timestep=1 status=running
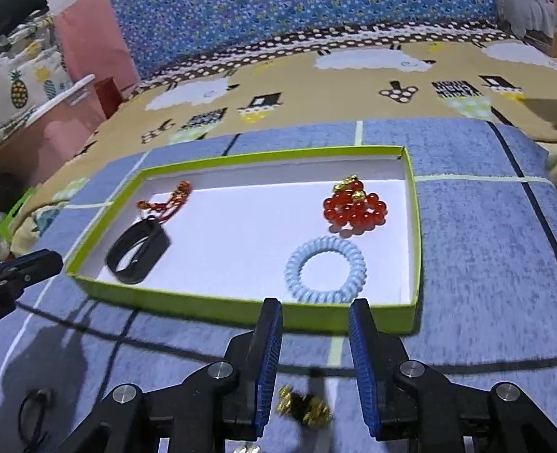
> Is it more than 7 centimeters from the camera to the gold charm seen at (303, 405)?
Yep.
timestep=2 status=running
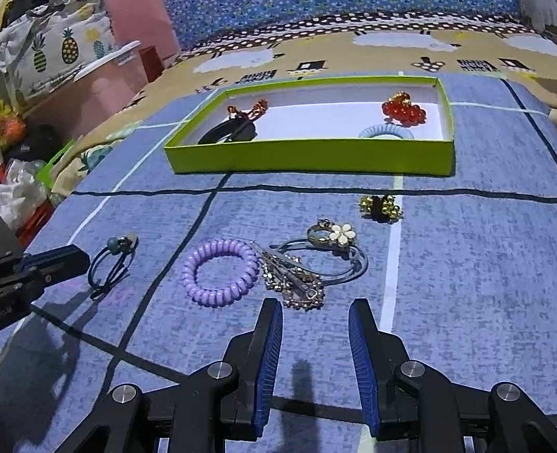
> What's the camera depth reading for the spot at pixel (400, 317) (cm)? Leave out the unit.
15.7
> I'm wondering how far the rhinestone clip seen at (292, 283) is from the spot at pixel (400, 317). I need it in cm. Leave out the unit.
6.6
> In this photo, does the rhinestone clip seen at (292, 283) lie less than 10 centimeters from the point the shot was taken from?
Nope.
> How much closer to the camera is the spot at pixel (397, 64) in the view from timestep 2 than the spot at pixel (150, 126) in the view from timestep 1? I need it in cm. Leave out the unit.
12.0
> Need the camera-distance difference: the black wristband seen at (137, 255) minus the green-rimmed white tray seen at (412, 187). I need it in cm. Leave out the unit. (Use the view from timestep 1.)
4.0
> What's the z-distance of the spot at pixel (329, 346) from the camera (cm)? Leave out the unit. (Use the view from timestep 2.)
15.6
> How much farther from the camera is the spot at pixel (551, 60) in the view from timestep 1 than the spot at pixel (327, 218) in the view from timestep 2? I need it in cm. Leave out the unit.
39.7
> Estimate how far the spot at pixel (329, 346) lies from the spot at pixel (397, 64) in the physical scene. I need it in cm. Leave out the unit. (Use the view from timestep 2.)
70.8
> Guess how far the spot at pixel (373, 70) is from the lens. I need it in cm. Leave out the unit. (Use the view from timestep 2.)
64.2
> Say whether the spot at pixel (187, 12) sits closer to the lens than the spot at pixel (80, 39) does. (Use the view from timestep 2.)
Nope.
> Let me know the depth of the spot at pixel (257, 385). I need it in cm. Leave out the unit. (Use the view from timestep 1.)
7.5
